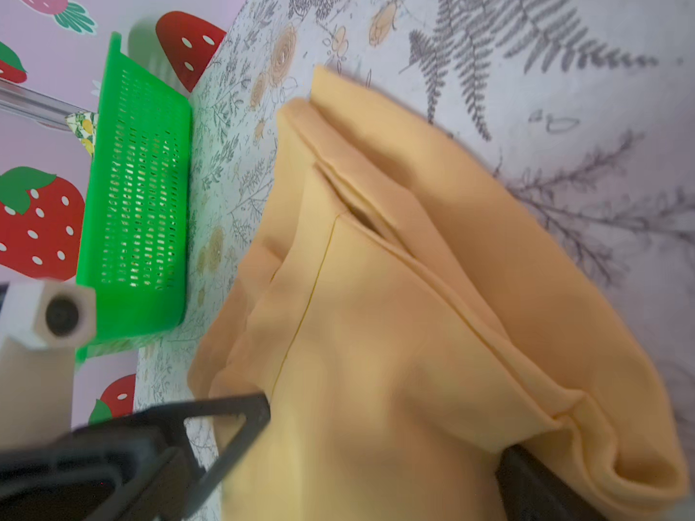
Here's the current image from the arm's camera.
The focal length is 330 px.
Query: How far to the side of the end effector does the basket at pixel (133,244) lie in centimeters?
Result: 22.9 to the left
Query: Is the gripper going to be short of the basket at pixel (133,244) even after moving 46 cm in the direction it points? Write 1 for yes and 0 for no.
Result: 0
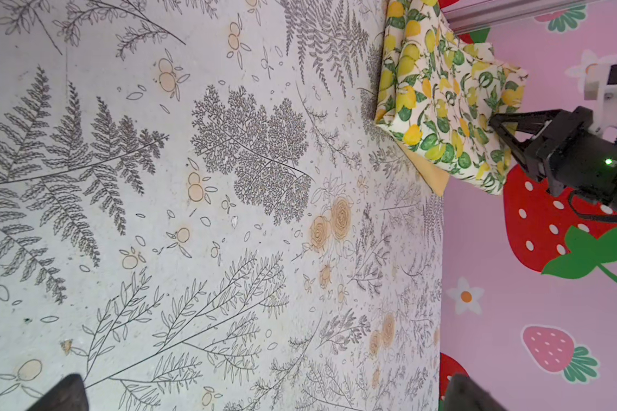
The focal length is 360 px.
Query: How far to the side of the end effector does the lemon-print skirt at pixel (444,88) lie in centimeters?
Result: 20.3 to the right
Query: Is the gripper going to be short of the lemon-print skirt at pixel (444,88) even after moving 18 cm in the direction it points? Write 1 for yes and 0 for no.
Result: 1
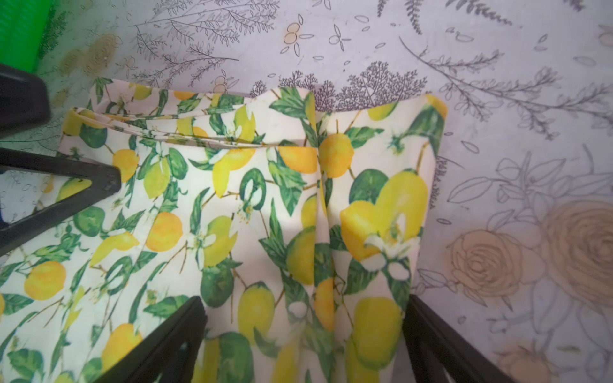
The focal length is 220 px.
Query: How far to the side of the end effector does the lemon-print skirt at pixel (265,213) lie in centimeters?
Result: 2.0 to the left
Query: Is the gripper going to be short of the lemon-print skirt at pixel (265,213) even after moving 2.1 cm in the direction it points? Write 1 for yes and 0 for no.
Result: 1
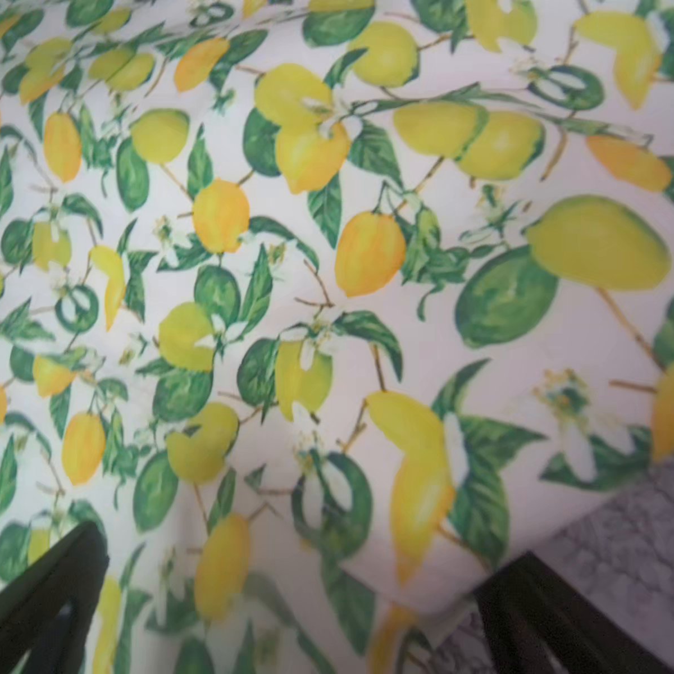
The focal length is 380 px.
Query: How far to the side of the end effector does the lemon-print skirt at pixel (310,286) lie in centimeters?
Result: 0.6 to the right
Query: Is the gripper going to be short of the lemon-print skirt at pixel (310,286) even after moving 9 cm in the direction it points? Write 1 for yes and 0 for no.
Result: 0
